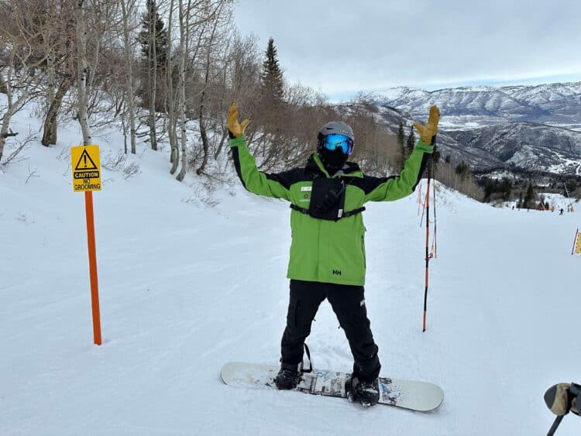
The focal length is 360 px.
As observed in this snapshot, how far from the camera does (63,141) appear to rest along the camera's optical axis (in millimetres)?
12109

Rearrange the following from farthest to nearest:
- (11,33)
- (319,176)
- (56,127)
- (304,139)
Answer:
(304,139) > (56,127) > (11,33) > (319,176)

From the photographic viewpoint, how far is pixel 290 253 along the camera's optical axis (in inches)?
118

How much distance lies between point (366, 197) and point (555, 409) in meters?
1.70

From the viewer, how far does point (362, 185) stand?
2848mm

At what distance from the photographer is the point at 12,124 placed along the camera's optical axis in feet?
36.0

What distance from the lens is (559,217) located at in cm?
4128

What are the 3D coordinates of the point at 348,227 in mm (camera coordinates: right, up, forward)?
(453, -72, 2824)

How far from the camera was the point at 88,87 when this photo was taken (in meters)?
11.0

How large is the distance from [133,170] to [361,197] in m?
12.5

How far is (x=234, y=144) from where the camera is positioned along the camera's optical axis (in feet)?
9.86

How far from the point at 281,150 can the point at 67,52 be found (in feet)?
65.7

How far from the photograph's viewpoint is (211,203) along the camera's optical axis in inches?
634

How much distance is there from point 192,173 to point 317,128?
14.9 m

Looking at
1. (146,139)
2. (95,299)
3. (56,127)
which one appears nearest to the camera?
(95,299)

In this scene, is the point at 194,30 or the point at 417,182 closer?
the point at 417,182

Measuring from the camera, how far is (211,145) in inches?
899

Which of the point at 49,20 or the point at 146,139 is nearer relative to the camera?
the point at 49,20

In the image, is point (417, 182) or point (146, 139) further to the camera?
point (146, 139)

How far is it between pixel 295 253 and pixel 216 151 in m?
21.1

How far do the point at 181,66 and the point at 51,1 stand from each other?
7.66m

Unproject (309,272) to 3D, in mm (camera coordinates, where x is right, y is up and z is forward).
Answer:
(148, -423, 2844)

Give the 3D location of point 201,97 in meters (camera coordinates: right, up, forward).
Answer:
(-4.76, 6.45, 19.58)
